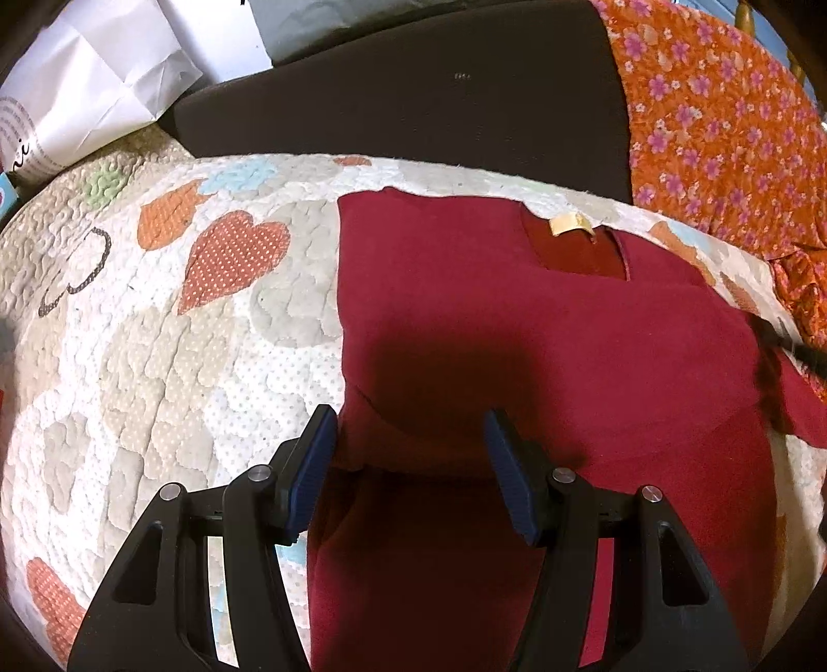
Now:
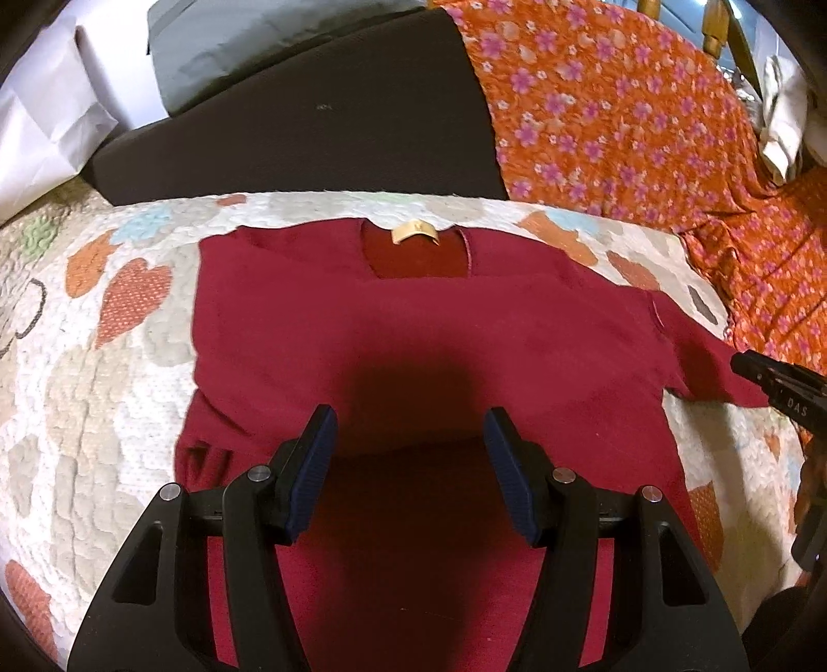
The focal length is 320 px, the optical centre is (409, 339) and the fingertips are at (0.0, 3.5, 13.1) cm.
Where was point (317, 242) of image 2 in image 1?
[474, 218]
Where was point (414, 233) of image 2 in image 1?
[576, 227]
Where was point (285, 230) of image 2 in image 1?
[436, 200]
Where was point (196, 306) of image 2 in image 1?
[339, 272]
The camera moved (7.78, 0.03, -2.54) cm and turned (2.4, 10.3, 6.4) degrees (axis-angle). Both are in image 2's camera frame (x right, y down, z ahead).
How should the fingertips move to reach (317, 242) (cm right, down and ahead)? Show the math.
Same point in image 1: (474, 218)
Lens distortion: too large to triangulate
Estimated depth ≈ 25.2 cm
Right of the camera ≈ -7.8 cm
Down from the camera ≈ -8.2 cm
From the fingertips = (right, down, depth) - fingertips = (-7.8, -8.2, 25.2) - (0.0, 3.5, 13.1) = (-7.8, -11.7, 12.1) cm
Between the fingers? no
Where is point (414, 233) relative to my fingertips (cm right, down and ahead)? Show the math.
Same point in image 1: (576, 227)
Lens distortion: too large to triangulate
Estimated depth ≈ 27.3 cm
Right of the camera ≈ 0.5 cm
Down from the camera ≈ -9.4 cm
From the fingertips = (right, down, depth) - fingertips = (0.5, -9.4, 27.3) - (0.0, 3.5, 13.1) = (0.5, -12.9, 14.2) cm
Between the fingers? no
